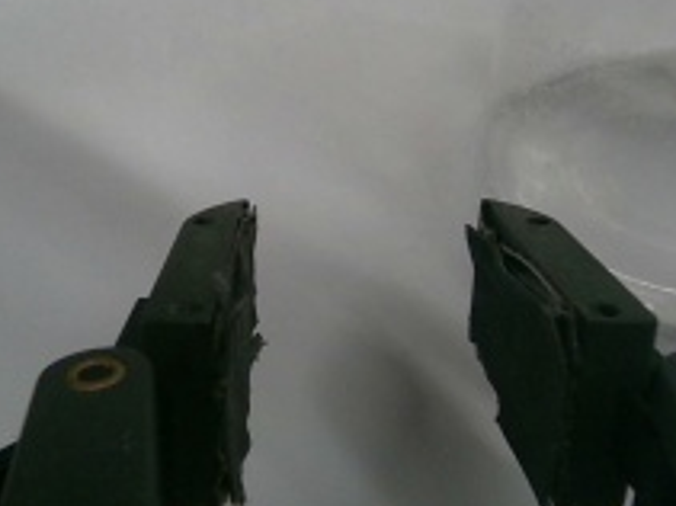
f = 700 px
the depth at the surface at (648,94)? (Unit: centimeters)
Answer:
approximately 16.7 centimeters
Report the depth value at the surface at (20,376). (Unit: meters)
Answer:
approximately 0.131 meters
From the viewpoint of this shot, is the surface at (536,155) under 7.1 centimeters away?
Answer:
no
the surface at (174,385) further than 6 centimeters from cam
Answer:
yes
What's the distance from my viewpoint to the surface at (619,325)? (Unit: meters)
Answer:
approximately 0.072 meters
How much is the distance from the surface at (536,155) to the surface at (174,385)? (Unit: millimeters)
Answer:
approximately 111 millimeters
